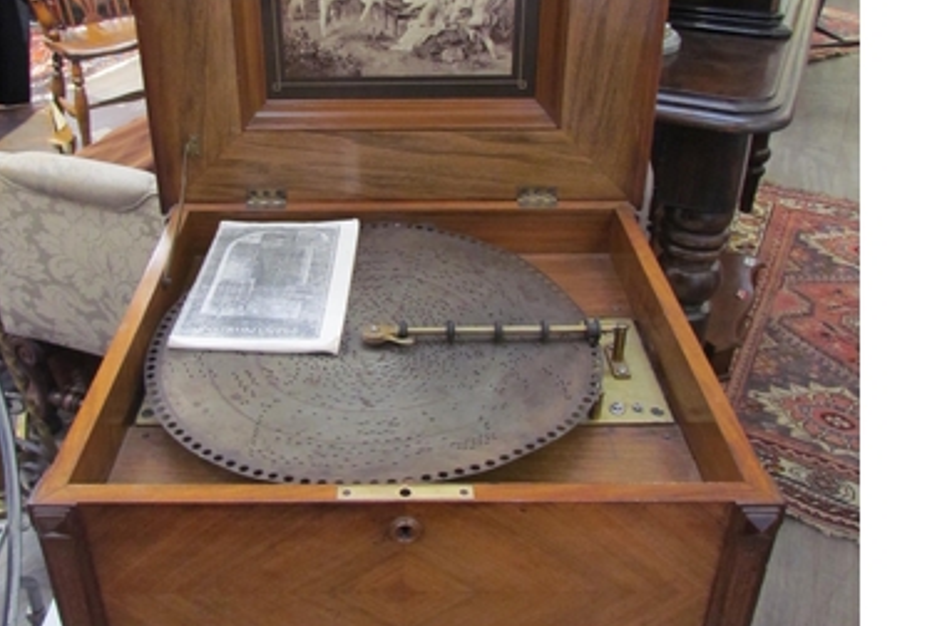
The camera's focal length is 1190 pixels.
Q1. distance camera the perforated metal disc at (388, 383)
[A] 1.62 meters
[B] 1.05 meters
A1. B

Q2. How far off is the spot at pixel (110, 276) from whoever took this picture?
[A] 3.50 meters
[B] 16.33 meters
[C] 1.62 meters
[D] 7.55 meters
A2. C

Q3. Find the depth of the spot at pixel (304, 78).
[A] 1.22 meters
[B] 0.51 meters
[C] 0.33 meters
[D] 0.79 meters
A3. A

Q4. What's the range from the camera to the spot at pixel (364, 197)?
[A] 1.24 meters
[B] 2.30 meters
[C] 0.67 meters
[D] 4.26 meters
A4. A

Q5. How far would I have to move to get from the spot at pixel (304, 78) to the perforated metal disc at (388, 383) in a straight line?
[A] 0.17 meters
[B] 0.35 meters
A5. B

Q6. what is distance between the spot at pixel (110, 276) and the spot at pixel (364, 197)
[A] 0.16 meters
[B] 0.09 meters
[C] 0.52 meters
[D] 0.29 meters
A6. C

